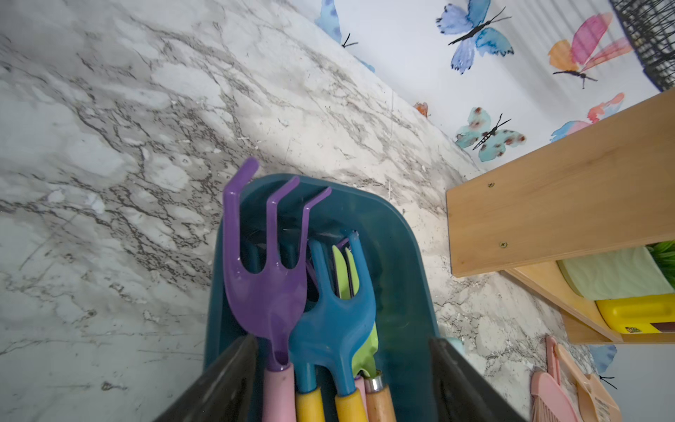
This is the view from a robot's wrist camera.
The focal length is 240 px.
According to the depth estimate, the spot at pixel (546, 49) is 39 cm from the camera.
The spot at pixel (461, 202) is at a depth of 38 cm.
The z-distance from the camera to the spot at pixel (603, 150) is 27 cm.
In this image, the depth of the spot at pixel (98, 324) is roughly 14 cm.
